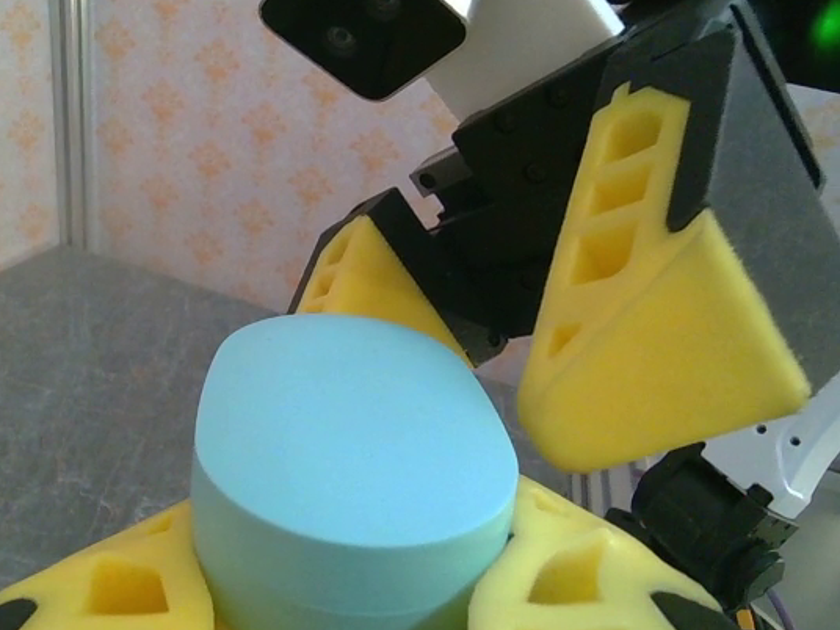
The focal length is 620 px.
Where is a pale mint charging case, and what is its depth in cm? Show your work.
Pixel: (358, 469)
Opposite edges: (191, 492), (514, 492)
Apparent size = 514 - 191 = 323 px
True size ≈ 3.5 cm
Distance = focal length × true size / apparent size = 620 × 3.5 / 323 = 6.7 cm
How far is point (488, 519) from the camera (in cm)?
6.3
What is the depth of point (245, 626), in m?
0.065
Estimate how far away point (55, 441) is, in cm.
53.4
